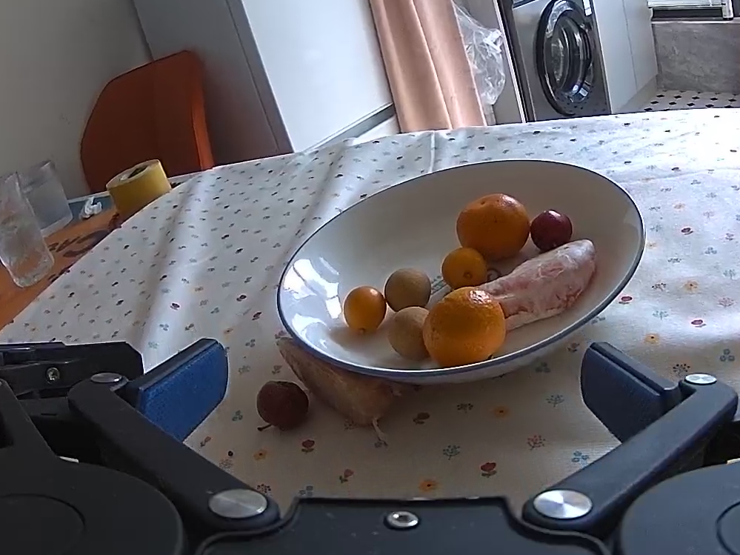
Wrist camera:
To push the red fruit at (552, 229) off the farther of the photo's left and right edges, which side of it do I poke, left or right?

Right.

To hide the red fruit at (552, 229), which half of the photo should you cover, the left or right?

Right.

